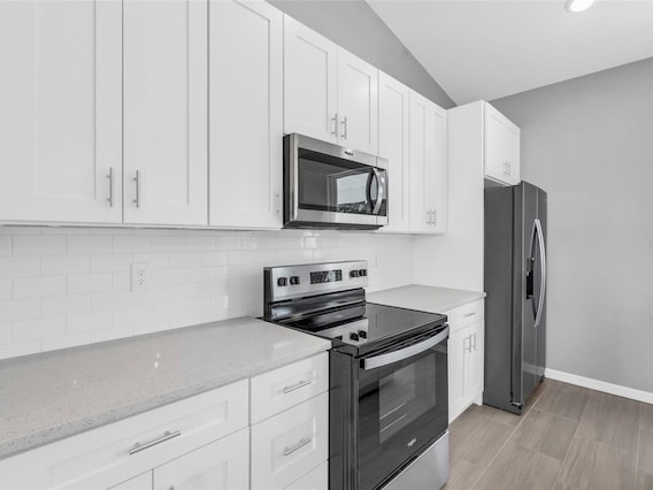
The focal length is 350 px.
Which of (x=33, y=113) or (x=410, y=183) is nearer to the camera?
(x=33, y=113)

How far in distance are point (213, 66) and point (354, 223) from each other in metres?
1.01

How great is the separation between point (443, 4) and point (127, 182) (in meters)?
2.62

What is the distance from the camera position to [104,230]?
140 cm

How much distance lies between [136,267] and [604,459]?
283cm

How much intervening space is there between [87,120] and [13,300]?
68cm

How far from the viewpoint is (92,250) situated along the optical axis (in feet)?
4.48

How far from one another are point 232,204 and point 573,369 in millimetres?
3420

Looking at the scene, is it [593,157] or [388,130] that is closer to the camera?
[388,130]

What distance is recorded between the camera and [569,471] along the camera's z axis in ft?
6.70

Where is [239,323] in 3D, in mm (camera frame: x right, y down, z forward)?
(-423, 383, 1704)

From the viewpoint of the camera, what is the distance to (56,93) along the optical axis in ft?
3.36

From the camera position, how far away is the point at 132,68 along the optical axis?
1.17 m

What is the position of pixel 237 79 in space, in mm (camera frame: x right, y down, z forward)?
(-371, -685, 1456)

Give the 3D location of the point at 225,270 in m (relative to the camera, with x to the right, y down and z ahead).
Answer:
(-0.51, 0.13, 1.78)

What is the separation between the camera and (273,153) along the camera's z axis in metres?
1.59

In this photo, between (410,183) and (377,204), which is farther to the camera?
(410,183)

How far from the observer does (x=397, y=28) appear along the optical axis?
2.92m

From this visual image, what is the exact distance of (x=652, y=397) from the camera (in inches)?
112

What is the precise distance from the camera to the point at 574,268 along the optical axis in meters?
3.20

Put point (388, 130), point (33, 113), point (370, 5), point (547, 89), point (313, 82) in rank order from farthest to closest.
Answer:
point (547, 89) > point (370, 5) > point (388, 130) > point (313, 82) > point (33, 113)

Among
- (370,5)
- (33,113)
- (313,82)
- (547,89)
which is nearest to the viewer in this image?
(33,113)

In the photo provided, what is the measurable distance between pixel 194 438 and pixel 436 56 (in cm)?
338
